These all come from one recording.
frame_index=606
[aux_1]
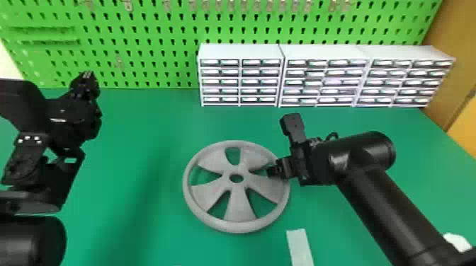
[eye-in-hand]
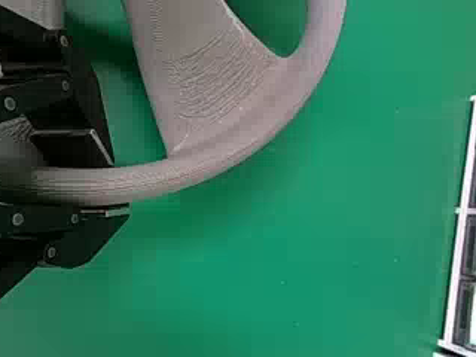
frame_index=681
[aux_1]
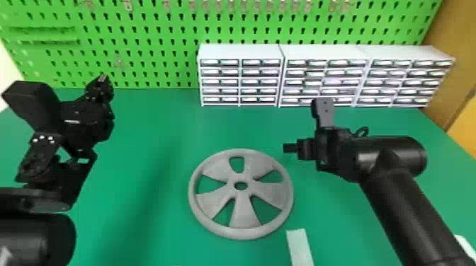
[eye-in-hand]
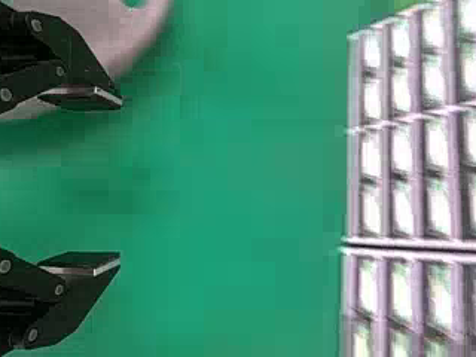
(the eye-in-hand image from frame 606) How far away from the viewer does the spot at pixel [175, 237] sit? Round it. 21cm
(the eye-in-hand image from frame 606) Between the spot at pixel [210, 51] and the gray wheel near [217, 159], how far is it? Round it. 6cm
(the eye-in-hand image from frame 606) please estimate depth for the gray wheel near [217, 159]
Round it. 14cm
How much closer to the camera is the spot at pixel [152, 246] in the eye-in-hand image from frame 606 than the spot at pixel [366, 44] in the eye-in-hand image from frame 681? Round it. 27cm
